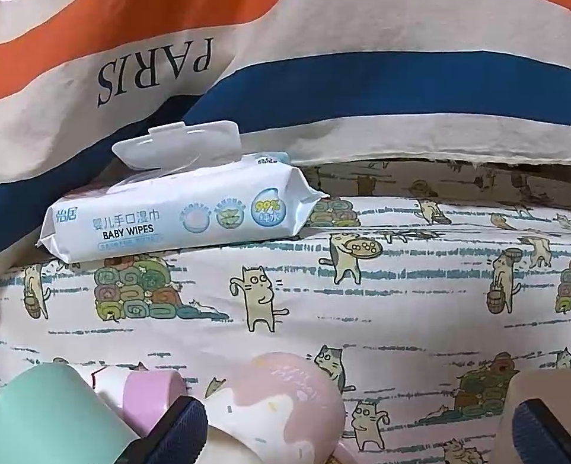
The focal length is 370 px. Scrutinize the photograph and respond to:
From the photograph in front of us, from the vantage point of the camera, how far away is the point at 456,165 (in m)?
0.399

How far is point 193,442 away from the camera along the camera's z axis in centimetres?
9.9

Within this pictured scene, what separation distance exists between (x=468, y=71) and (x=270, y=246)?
0.239m

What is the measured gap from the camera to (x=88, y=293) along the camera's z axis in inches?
10.18

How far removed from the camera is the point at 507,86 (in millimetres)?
279

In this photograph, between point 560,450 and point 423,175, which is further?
point 423,175

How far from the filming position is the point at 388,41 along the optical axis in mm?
292

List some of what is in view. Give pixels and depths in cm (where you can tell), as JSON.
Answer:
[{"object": "baby wipes pack", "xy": [181, 207], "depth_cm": 24.1}, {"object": "lilac cup", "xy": [152, 391], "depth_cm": 22.4}, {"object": "pink-and-white mug", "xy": [276, 432], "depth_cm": 15.9}, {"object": "mint green cup", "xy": [45, 432]}]

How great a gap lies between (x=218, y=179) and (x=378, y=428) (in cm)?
22.4

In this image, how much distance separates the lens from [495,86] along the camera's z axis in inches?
11.06

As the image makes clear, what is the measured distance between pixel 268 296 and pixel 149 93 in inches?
7.81

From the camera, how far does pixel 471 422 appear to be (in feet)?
0.786

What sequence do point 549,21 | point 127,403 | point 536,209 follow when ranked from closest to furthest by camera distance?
point 127,403, point 549,21, point 536,209

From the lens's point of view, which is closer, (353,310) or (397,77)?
(353,310)

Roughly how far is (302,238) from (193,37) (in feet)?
0.667

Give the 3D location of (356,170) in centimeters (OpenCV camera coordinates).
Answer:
(7.7, -7.0, 39.9)

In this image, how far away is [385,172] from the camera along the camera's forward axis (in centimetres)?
40.0

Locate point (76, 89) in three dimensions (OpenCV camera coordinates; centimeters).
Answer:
(-15.1, -10.5, 21.5)
